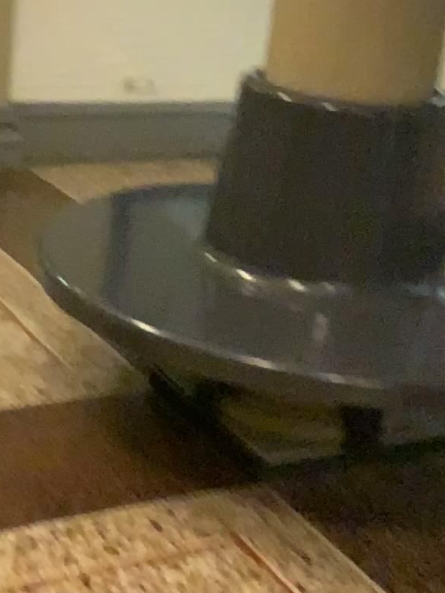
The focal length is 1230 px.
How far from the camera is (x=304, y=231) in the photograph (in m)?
2.75

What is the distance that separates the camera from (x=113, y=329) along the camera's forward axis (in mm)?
2566

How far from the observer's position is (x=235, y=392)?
3014 mm

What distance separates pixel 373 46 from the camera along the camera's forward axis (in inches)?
105

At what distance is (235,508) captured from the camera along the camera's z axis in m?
2.72

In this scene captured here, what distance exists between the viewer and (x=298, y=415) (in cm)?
298

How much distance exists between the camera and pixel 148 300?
8.65 ft

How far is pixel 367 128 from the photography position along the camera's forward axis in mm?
2701
